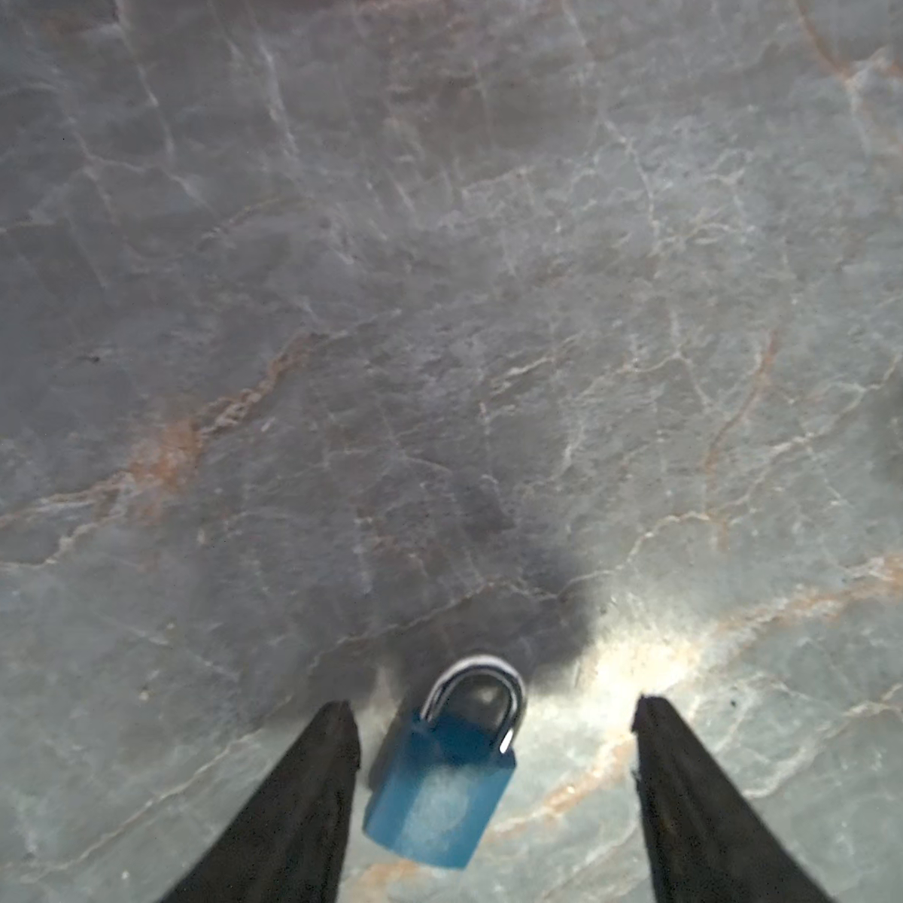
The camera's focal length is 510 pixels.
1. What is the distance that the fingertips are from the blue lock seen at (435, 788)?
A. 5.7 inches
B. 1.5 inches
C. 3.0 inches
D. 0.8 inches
D. 0.8 inches
